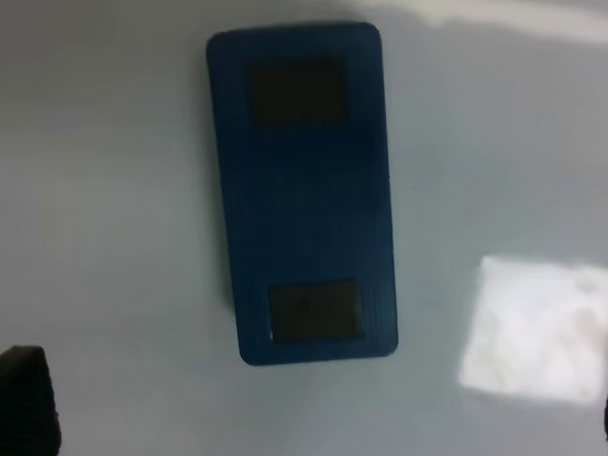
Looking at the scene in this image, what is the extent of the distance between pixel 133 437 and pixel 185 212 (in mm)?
89

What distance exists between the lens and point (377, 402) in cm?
25.2

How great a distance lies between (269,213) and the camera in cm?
21.0

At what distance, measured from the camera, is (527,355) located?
0.248 m

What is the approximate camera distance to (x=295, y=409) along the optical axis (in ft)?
0.828

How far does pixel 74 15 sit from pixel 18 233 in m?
0.076

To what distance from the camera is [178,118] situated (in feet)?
0.745

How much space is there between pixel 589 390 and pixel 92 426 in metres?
0.186

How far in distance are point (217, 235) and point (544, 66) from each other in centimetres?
12.5

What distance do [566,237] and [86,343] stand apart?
176 mm

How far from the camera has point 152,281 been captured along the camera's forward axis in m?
0.240

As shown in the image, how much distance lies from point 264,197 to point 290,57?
0.043 metres

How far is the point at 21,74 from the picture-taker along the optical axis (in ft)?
0.731

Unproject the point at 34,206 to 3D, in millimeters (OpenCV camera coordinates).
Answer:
(-92, -7, 233)

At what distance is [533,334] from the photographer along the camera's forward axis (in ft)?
0.809

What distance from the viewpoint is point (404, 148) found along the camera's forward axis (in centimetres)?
23.1

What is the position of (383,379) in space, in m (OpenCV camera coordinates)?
(0.030, 0.057, 0.250)

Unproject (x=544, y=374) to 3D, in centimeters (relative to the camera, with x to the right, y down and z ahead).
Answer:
(9.0, 5.5, 25.0)
